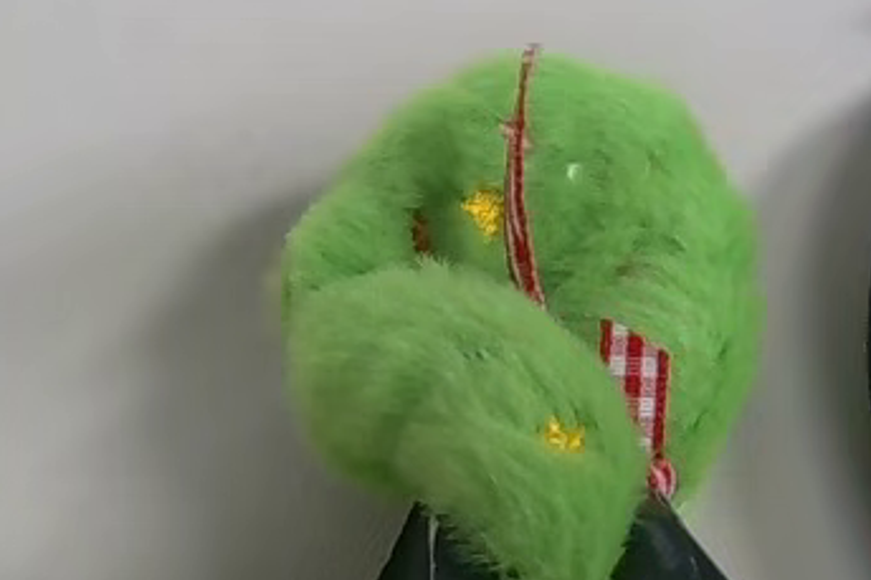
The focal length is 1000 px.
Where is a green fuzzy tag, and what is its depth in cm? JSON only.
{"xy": [520, 325], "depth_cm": 8.3}
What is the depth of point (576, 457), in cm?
7.3
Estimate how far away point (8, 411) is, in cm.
13.1
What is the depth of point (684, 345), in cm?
10.0
